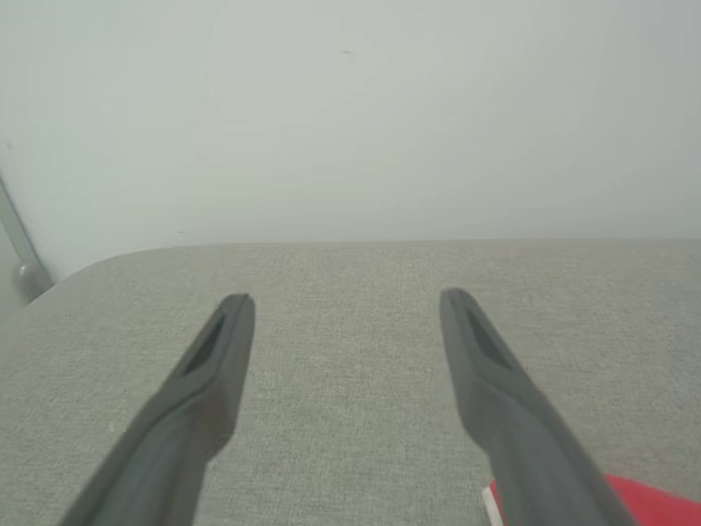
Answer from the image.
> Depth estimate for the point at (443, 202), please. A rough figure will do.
63 cm
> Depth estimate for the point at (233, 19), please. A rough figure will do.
57 cm
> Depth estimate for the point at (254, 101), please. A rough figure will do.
61 cm
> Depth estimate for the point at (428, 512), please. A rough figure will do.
21 cm
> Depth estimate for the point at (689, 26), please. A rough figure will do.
48 cm
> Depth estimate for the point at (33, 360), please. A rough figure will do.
35 cm
